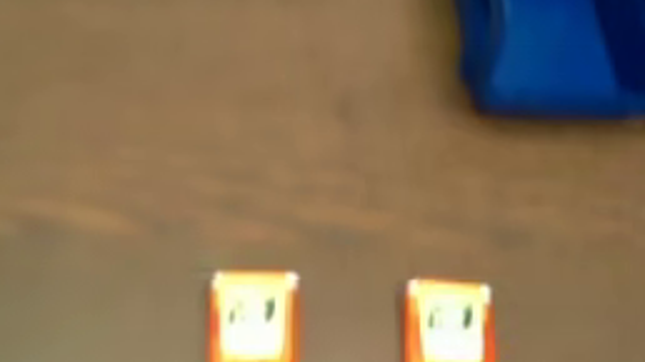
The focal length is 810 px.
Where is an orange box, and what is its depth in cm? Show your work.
Position in the image: (251, 293)
Edge pixels: (211, 350), (296, 350)
Size in the image = 296 - 211 = 85 px
Real size ~ 3.6 cm
Distance = focal length * real size / size in the image = 810 * 3.6 / 85 = 34.3 cm
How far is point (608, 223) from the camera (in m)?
0.387
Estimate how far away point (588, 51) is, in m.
0.442
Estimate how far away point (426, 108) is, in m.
0.420
